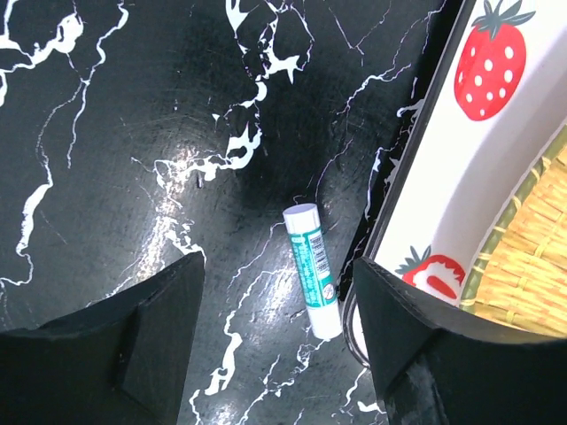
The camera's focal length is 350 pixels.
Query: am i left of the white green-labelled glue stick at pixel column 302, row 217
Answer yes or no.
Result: yes
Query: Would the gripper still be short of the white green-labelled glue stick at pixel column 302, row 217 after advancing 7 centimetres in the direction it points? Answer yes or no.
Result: no
